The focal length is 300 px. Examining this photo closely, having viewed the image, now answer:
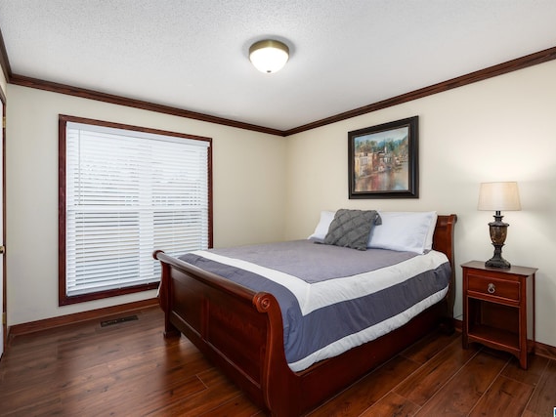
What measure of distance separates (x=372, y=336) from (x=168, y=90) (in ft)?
9.52

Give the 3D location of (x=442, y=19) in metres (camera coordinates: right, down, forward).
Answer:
(1.05, -1.22, 1.99)

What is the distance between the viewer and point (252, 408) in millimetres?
1771

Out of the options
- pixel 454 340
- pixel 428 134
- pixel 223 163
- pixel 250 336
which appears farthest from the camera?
pixel 223 163

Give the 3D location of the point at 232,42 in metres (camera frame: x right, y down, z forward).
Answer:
(-0.34, -1.21, 2.19)

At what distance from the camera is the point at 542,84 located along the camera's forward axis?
8.14 ft

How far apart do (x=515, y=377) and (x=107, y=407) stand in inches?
105

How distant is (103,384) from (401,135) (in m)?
3.49

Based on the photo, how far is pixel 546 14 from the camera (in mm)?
1981

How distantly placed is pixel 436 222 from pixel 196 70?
265cm

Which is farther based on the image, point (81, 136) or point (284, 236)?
point (284, 236)

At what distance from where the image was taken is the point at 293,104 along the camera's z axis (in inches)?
141

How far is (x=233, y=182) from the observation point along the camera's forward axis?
13.8 ft

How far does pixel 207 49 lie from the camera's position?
2288 mm

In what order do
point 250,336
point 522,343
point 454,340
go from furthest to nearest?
point 454,340 → point 522,343 → point 250,336

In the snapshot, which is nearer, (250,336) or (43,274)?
(250,336)

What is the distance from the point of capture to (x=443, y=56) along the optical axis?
2484 mm

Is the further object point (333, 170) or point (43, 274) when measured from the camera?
point (333, 170)

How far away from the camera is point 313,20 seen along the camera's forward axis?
1.95 m

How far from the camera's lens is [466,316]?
8.36ft

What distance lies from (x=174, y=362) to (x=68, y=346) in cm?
102

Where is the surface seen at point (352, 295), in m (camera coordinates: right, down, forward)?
(0.46, 0.54, 1.89)

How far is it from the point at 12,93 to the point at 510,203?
4.32m
